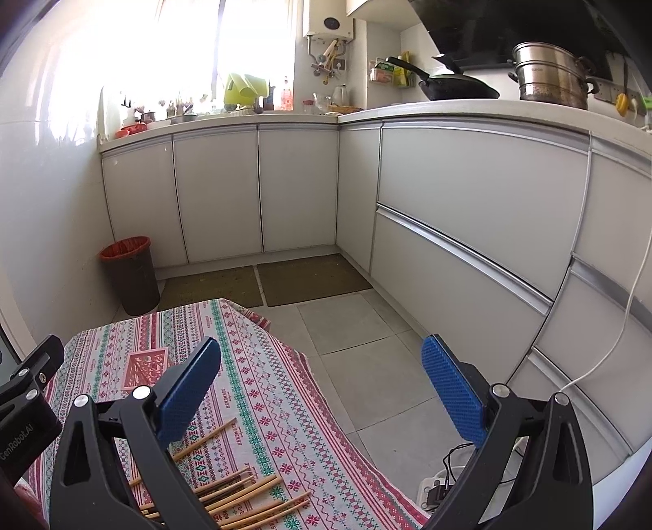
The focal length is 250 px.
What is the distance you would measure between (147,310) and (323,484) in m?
1.072

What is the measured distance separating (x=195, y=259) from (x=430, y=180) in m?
1.129

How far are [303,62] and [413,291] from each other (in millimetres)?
1646

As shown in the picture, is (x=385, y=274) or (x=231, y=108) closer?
(x=385, y=274)

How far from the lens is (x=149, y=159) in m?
0.875

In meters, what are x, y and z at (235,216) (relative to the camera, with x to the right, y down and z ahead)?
(-0.424, -0.261, 1.163)

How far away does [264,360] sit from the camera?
17.61 inches

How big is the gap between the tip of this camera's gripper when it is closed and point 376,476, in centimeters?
29.8

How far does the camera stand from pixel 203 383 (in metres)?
0.085

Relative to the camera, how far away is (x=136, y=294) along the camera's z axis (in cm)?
88.0

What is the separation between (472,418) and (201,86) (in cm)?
196.1

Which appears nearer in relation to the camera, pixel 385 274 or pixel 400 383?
pixel 400 383

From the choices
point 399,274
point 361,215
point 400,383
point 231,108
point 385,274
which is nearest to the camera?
point 400,383

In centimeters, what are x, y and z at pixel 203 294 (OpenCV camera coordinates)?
(-55.7, 11.6, 109.2)

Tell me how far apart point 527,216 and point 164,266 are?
1469mm

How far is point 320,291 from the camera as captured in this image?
1.147 meters

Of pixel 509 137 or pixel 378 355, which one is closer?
pixel 509 137

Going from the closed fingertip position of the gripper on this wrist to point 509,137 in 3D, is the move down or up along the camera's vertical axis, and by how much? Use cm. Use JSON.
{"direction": "up", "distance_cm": 31.8}

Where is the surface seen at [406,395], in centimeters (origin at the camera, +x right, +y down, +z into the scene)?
(24.9, 37.2, 64.6)

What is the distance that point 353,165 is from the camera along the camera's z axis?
1.070m

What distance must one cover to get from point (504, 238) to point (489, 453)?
561mm

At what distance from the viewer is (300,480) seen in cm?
24.5

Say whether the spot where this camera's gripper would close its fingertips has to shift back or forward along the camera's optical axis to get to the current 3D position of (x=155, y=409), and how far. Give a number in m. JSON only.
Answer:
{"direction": "back", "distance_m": 0.072}

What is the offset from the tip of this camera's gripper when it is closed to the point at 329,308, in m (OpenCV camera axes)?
(0.031, 0.123, 0.907)

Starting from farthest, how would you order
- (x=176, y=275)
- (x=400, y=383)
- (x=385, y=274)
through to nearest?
(x=176, y=275) → (x=385, y=274) → (x=400, y=383)

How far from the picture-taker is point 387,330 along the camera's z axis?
91.2cm

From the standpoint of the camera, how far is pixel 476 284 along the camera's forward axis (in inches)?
21.61
